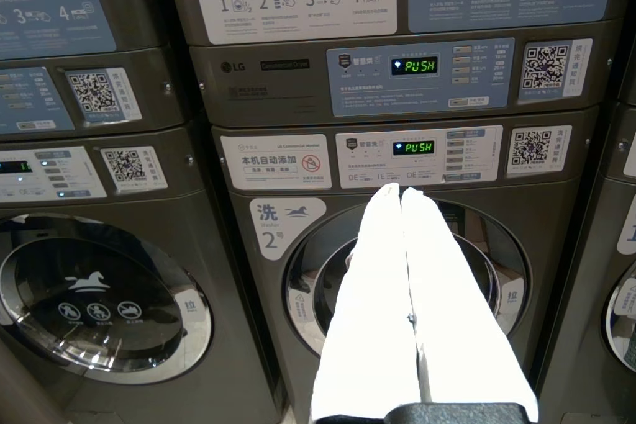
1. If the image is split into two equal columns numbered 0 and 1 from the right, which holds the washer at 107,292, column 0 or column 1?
column 1
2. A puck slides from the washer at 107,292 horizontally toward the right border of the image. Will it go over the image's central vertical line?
yes
